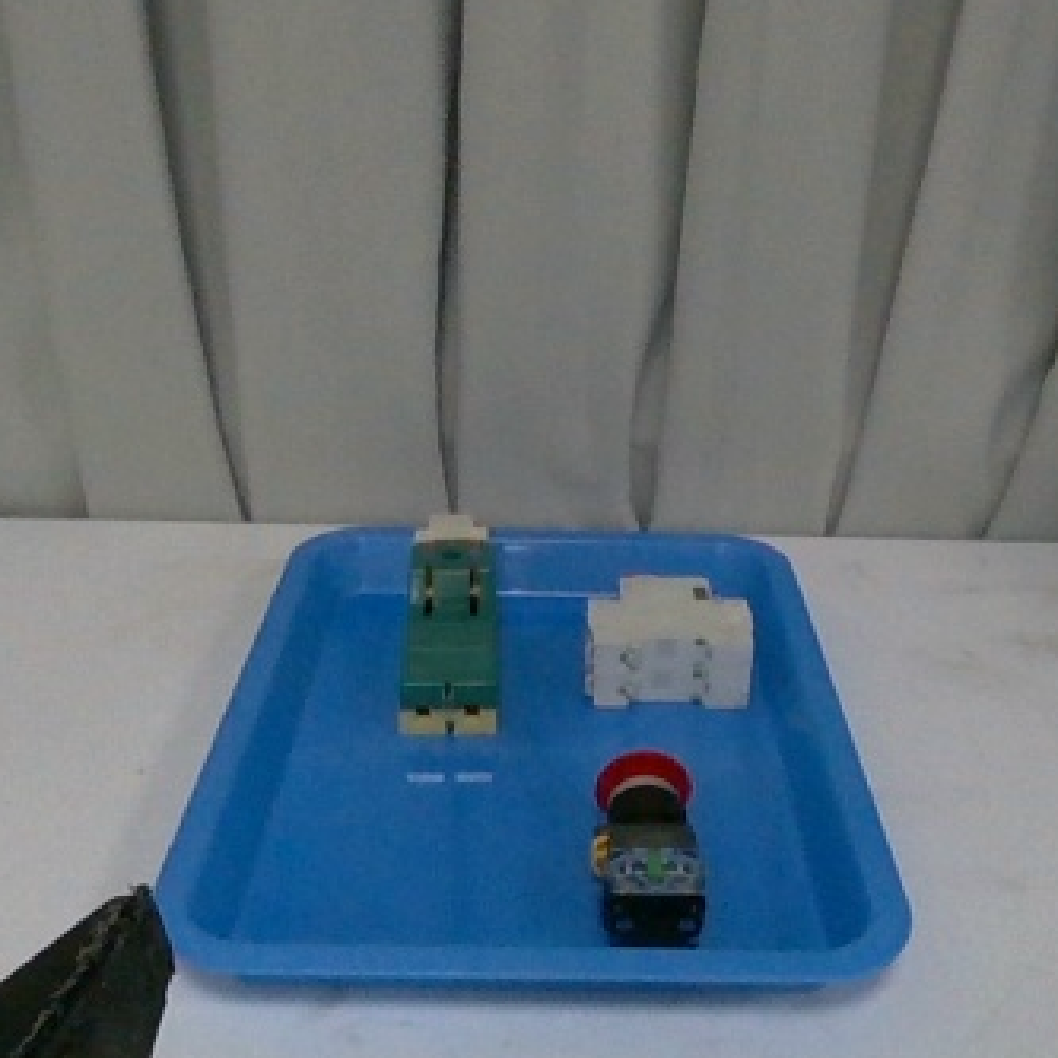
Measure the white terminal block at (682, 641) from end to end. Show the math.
Real size ≈ 7.4 cm
Edge pixels: (589, 641), (751, 641)
Size in pixels = 751 - 589 = 162 px
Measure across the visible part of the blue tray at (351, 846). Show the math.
Real size ≈ 25.8 cm
Edge pixels: (210, 753), (858, 763)
Size in pixels = √((858 - 210)² + (763 - 753)²) = 648 px
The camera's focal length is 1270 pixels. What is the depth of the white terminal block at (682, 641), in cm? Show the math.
Distance from the camera = focal length · real size / size in pixels = 1270 · 7.4 / 162 = 58.0 cm
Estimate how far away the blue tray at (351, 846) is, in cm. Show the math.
Distance from the camera = focal length · real size / size in pixels = 1270 · 25.8 / 648 = 50.6 cm
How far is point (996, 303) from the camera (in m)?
0.666
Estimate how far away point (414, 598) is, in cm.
61.2
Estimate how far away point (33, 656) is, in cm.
62.7
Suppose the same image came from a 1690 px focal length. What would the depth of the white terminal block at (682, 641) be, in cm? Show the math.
Distance from the camera = focal length · real size / size in pixels = 1690 · 7.4 / 162 = 77.2 cm
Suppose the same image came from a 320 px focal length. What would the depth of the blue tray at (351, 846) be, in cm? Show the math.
Distance from the camera = focal length · real size / size in pixels = 320 · 25.8 / 648 = 12.7 cm
